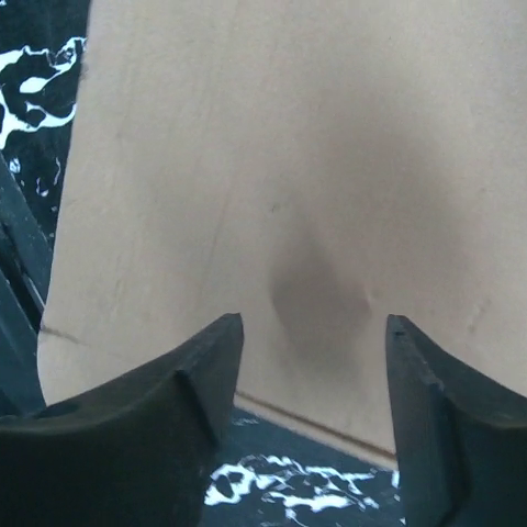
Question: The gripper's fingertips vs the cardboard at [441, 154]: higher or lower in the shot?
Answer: Lower.

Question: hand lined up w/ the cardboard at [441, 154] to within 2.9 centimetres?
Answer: No.

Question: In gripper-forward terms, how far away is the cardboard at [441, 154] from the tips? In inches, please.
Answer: 1.8 inches.

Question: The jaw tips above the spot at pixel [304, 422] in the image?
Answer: Yes.

